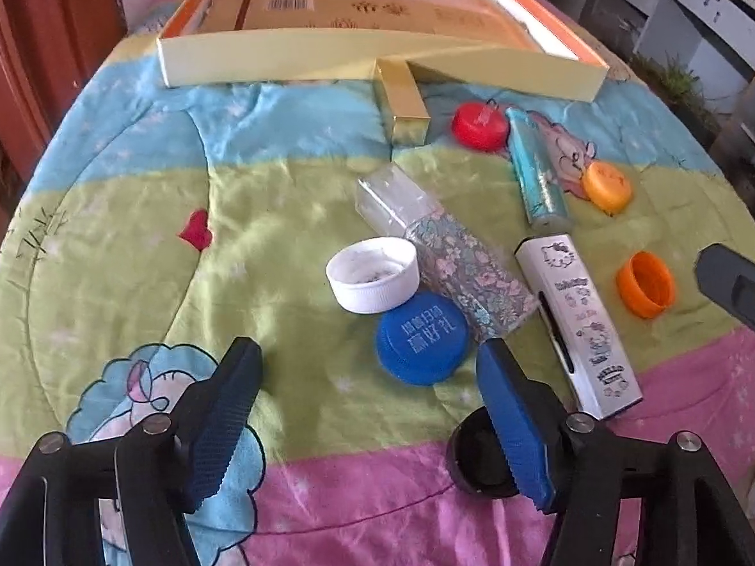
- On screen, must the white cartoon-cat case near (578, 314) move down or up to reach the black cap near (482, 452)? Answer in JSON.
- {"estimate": "down"}
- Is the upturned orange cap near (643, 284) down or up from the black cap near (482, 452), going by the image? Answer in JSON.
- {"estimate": "up"}
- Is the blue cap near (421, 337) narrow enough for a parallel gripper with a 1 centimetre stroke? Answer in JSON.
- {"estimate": false}
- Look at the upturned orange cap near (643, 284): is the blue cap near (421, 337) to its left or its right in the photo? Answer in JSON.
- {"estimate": "left"}
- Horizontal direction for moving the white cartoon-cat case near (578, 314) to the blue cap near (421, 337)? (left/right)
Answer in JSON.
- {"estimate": "left"}
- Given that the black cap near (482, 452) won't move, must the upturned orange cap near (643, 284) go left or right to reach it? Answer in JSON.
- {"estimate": "left"}
